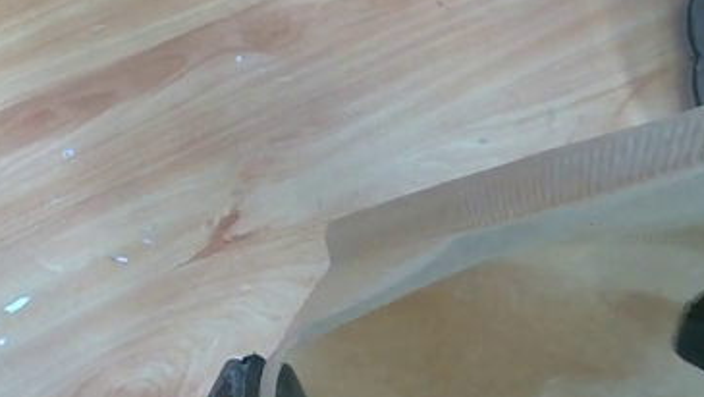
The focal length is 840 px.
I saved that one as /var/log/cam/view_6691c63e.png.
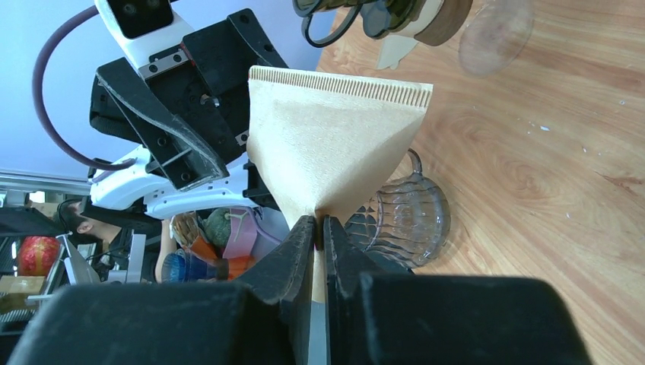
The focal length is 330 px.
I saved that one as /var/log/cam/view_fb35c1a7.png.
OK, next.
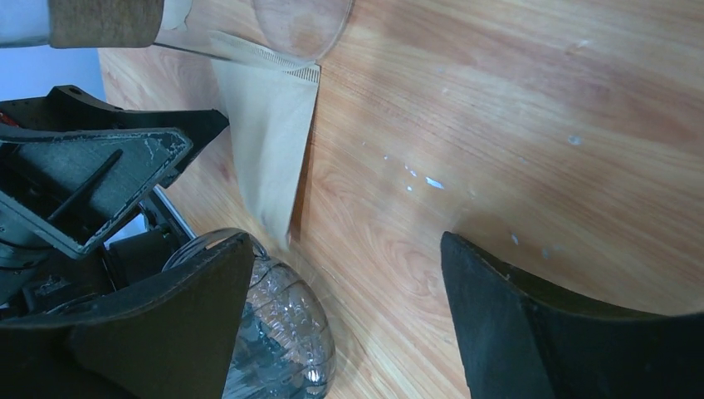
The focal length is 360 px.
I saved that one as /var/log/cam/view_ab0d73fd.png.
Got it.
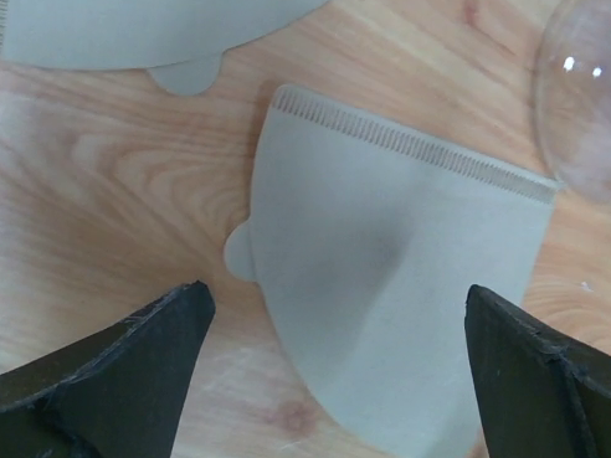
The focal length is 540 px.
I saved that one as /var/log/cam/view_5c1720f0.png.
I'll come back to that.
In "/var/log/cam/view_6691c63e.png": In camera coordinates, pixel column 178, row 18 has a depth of 29.6 centimetres.
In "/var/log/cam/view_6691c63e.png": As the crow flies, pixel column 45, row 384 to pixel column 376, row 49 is 17.0 centimetres.
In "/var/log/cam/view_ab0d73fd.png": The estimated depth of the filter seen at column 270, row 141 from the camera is 22.9 centimetres.
